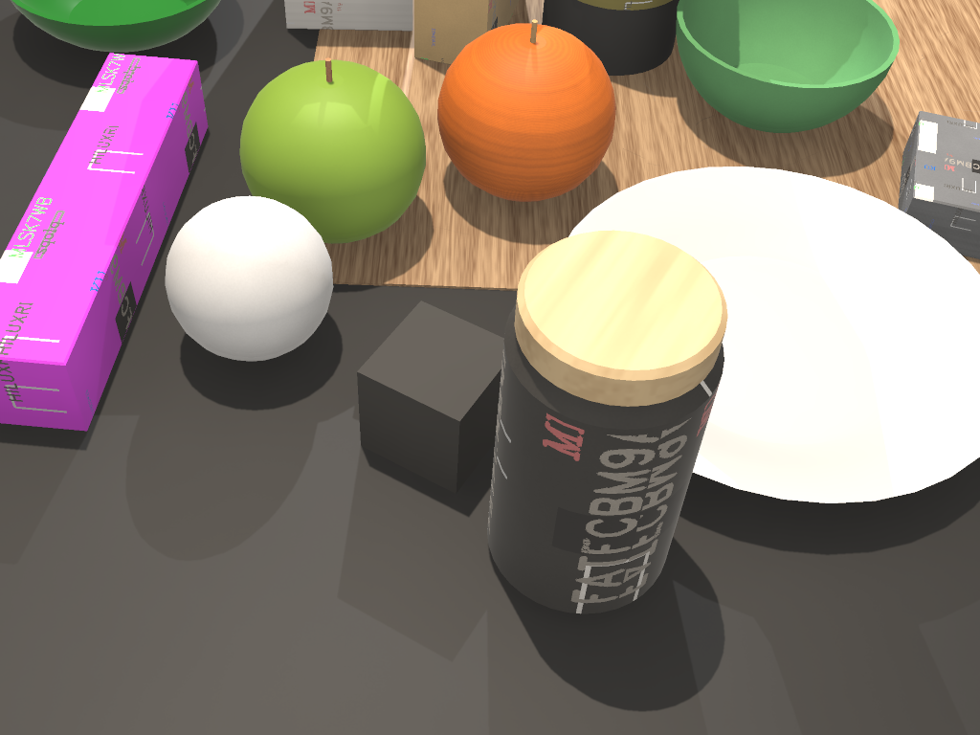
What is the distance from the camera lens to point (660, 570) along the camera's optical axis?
413 millimetres

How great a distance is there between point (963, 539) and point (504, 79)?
26.6cm

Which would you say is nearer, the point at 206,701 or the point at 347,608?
the point at 206,701

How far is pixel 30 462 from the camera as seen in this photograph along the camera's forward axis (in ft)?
1.448

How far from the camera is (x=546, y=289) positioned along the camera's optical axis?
0.334m

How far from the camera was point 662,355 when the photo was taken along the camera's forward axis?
1.047 ft

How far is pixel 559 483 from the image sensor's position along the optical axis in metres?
0.352

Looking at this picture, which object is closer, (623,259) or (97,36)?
(623,259)

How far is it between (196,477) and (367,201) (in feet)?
0.445

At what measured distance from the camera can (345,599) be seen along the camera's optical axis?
1.342 feet

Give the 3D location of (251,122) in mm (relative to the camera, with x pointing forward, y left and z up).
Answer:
(491, 102, 105)

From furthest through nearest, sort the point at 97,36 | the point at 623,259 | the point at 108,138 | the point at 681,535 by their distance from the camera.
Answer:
the point at 97,36, the point at 108,138, the point at 681,535, the point at 623,259

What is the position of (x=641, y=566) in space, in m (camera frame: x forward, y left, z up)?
(0.390, -0.051, -0.067)

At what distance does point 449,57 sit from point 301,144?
17.9cm

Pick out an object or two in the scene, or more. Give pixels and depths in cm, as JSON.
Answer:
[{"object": "bowl", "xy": [785, 55], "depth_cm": 63.7}, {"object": "jar", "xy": [601, 415], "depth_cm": 32.7}]

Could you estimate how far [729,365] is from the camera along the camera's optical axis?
0.487 meters

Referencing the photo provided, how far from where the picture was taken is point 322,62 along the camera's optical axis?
1.637 feet

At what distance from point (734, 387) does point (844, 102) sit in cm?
17.7
